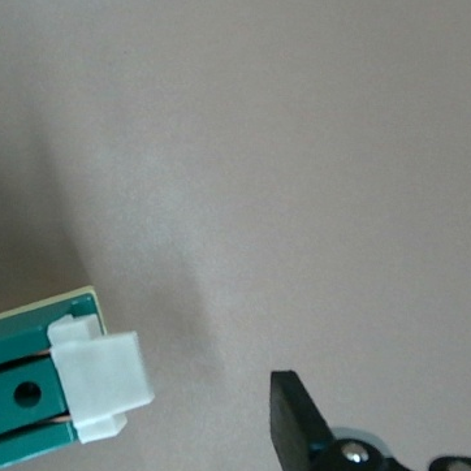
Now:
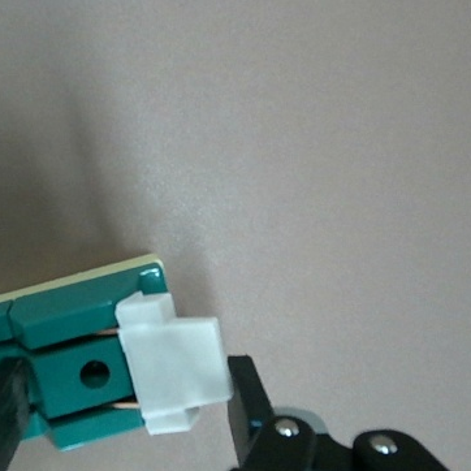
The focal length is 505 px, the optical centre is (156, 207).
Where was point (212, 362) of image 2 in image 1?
[132, 369]
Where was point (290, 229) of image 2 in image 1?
[216, 257]
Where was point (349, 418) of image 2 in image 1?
hidden
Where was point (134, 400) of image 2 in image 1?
[67, 413]
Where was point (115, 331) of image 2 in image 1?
[47, 351]
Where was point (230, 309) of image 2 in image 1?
[164, 333]
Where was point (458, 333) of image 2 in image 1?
[377, 346]
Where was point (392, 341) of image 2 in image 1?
[316, 357]
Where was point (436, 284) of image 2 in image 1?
[353, 302]
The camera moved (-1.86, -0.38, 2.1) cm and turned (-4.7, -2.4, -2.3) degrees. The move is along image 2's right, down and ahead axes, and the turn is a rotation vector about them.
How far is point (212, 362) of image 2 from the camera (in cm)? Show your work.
Match in image 1: (132, 369)
Lens distortion: small
Without the rotation = (132, 369) rotated by (4.7, 2.4, 2.3) degrees = (148, 324)
Disparity in x = 148 - 212 = -64 px
Pixels from centre = 148 - 156 = -8 px
Depth = (focal length * move right - pixels from centre * move ahead) / disparity = (505 * (-1.86) - (-8) * 2.1) / (-64) = (-939.3 - (-16.8)) / (-64) = -922.5 / (-64) = 14.4 cm
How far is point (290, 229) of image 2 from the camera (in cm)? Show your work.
Match in image 1: (216, 257)
Lens distortion: small
Without the rotation = (216, 257) rotated by (4.7, 2.4, 2.3) degrees = (236, 218)
Disparity in x = 236 - 290 = -54 px
Pixels from centre = 236 - 156 = 80 px
Depth = (focal length * move right - pixels from centre * move ahead) / disparity = (505 * (-1.86) - 80 * 2.1) / (-54) = (-939.3 - 168) / (-54) = -1107.3 / (-54) = 20.5 cm
